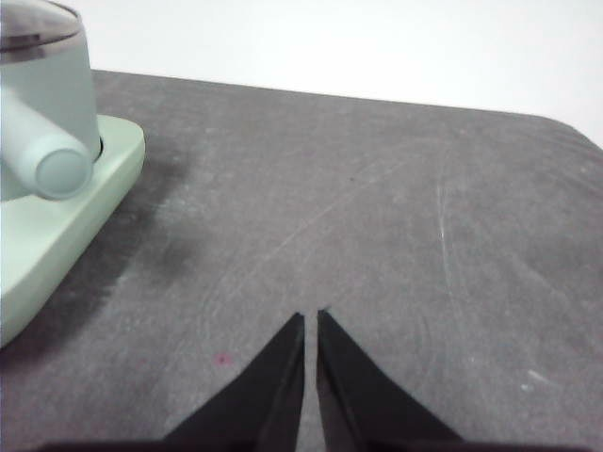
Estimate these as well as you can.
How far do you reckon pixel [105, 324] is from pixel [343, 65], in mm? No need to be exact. 543 mm
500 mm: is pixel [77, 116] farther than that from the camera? no
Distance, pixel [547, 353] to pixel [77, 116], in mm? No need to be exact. 346 mm
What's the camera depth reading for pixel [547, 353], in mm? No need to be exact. 279 mm
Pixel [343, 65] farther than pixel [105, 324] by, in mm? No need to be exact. 407 mm
